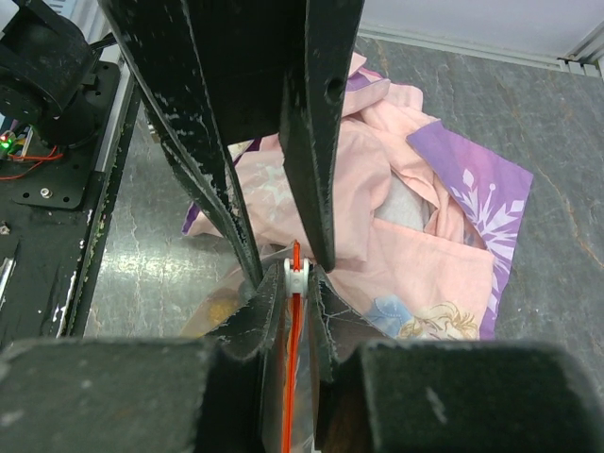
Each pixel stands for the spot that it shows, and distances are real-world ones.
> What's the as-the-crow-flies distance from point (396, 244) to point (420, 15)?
411 millimetres
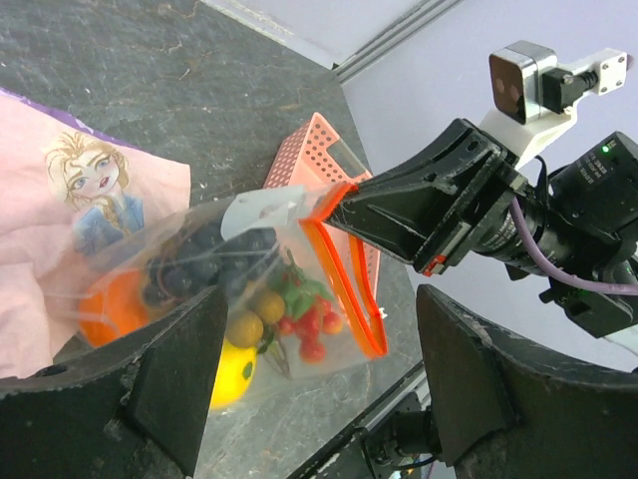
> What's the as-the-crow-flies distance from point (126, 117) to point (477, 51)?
723 millimetres
